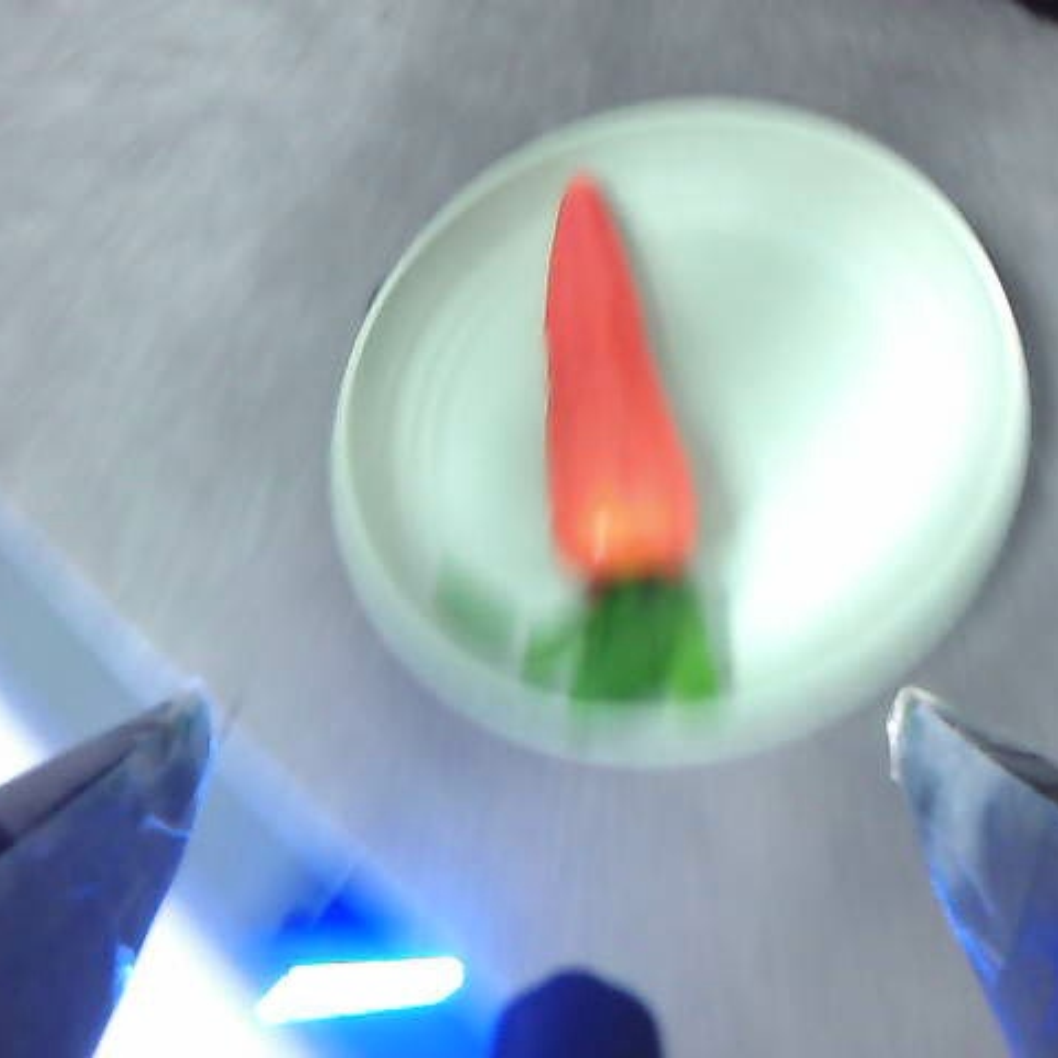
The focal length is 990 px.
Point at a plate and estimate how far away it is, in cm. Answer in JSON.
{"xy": [851, 397], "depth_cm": 29.4}
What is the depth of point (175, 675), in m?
0.34
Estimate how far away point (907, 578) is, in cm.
26.5
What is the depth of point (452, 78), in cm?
37.0
